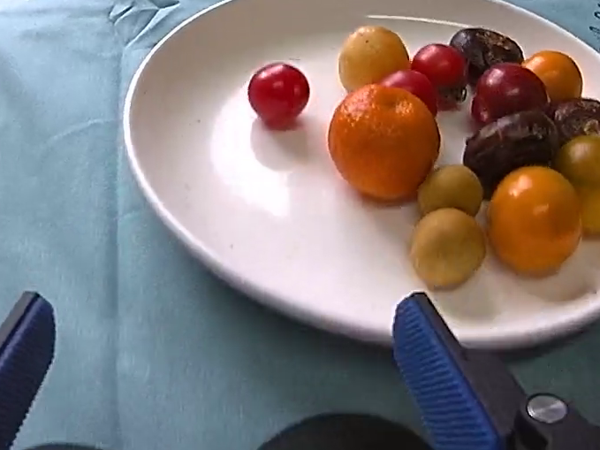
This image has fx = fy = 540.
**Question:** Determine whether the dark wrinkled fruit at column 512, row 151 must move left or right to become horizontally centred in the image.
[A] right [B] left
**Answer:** [B]

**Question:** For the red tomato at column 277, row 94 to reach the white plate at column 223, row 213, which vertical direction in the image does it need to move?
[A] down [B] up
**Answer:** [A]

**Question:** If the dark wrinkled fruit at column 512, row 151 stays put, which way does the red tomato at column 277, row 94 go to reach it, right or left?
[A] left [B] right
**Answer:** [B]

